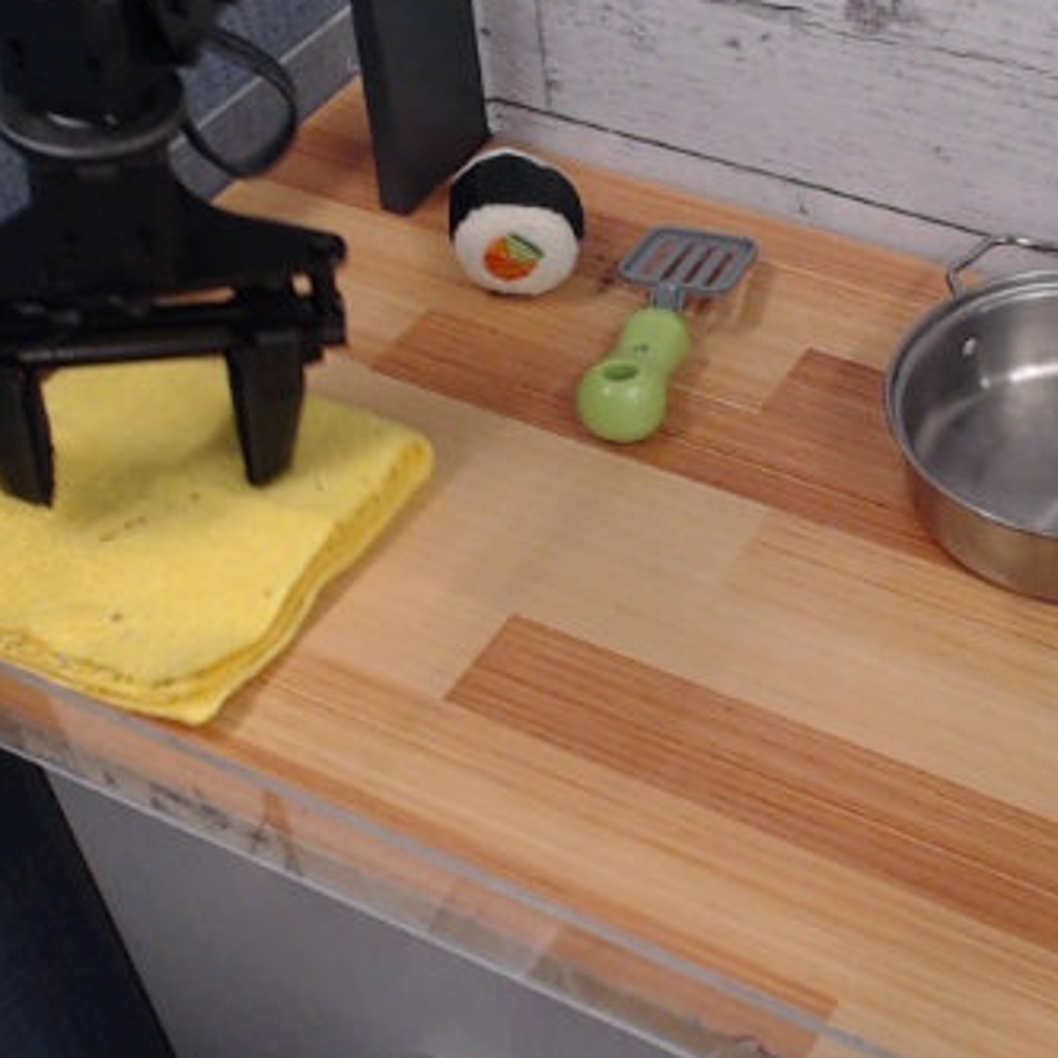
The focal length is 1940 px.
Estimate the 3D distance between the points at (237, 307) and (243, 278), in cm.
2.0
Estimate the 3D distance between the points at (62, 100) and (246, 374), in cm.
8.3
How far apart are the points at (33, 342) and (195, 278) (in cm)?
4.3
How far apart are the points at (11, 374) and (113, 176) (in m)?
0.06
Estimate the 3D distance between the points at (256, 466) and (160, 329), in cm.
4.5
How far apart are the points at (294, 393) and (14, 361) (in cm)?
6.4
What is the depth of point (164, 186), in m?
0.42
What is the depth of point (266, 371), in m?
0.46
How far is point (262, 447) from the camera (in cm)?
48.3
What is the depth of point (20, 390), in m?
0.46
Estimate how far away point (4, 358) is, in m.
0.45
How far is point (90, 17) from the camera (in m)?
0.39
